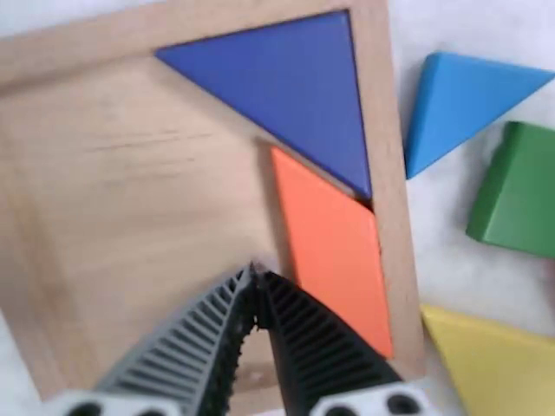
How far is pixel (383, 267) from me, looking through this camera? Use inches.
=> about 4.5 in
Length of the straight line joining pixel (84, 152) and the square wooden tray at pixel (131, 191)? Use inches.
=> about 0.6 in
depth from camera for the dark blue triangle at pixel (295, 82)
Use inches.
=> about 3.9 in
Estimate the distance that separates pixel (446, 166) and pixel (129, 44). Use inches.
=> about 3.7 in
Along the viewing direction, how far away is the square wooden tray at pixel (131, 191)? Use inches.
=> about 4.4 in
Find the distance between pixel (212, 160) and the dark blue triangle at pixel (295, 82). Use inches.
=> about 1.2 in
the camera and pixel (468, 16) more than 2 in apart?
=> yes
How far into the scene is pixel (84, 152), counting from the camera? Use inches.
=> about 4.2 in
